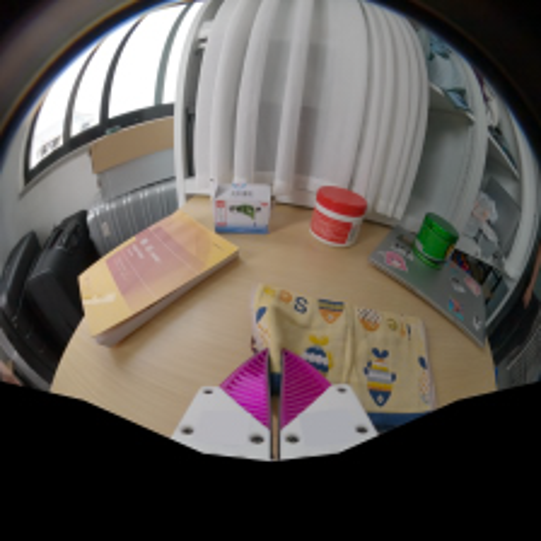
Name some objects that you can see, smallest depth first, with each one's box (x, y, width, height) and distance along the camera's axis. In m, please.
1. beige patterned cloth: [251, 285, 186, 142]; 0.199 m
2. thick yellow book: [80, 210, 159, 135]; 0.247 m
3. green can: [413, 213, 46, 55]; 0.312 m
4. red and white jar: [309, 186, 58, 60]; 0.334 m
5. small white box: [213, 184, 57, 50]; 0.353 m
6. cardboard box: [89, 116, 85, 58]; 0.428 m
7. silver suitcase: [87, 179, 92, 77]; 0.550 m

